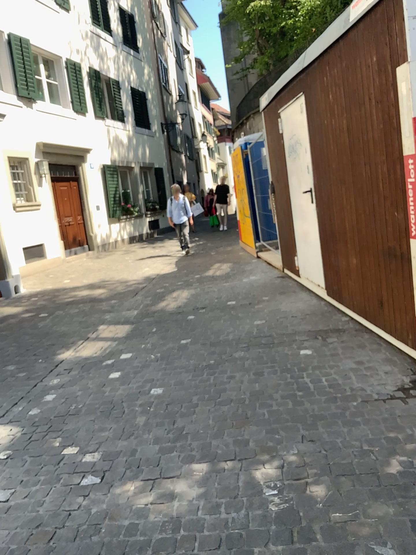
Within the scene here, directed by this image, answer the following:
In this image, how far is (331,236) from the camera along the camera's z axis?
4.35m

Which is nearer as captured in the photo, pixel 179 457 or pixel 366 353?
pixel 179 457

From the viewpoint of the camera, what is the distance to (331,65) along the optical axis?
373 centimetres

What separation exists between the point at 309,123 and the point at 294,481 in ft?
11.2

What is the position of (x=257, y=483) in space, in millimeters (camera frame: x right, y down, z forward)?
(229, 970, 2189)

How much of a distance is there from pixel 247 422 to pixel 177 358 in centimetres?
141

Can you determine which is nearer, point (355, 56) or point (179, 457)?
point (179, 457)

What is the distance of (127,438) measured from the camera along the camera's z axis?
2.80 m

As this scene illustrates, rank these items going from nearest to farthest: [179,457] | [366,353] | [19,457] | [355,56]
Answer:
1. [179,457]
2. [19,457]
3. [355,56]
4. [366,353]

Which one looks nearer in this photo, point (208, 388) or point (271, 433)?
point (271, 433)

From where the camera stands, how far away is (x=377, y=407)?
2701mm

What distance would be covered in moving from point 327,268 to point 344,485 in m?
2.87

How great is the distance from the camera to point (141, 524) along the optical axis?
204cm

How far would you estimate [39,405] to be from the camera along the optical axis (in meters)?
3.50

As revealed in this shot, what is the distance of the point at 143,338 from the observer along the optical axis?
481cm

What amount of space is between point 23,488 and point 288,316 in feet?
9.78

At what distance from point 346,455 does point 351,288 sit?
2050 millimetres

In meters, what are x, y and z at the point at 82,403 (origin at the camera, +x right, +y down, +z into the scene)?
(-0.92, 0.93, 3.41)

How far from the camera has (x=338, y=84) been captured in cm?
363

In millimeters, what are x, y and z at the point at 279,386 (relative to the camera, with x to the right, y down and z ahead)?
(481, 749, 3189)

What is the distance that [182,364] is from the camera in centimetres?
390

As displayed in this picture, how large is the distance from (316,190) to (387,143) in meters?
1.54

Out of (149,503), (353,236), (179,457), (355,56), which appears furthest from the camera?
(353,236)
